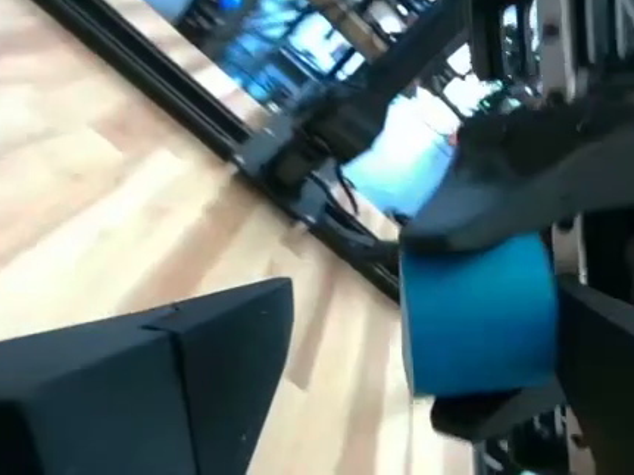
(1) Need depth of the blue block at pixel (478, 297) from the camera.
Solution: 10.0 centimeters.
(2) Which side would I find the blue block at pixel (478, 297) on relative to my fingers, left or right?
Solution: Right.
